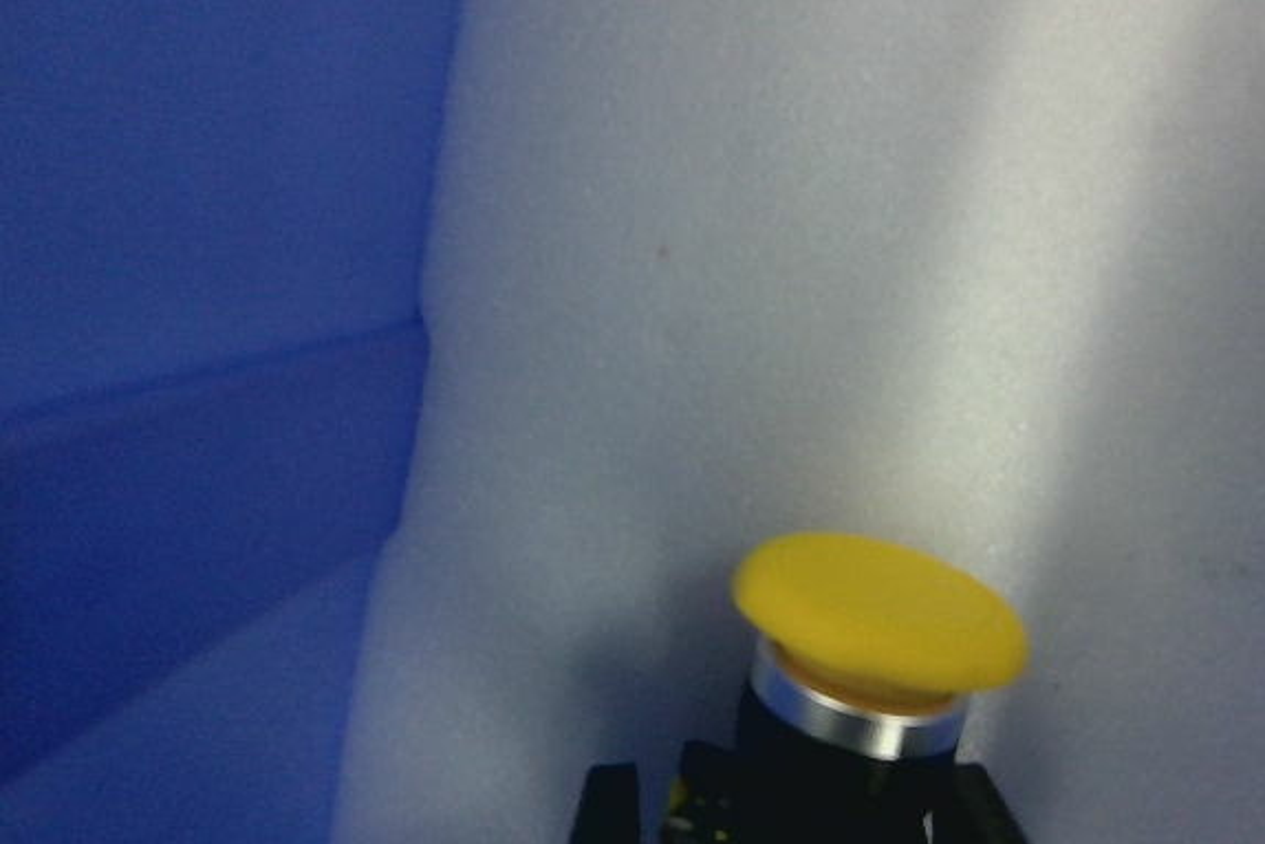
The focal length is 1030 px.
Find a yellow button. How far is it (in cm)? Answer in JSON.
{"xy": [869, 620], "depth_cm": 13.3}
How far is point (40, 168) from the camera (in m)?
0.075
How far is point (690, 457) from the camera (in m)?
0.155
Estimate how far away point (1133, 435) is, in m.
0.148
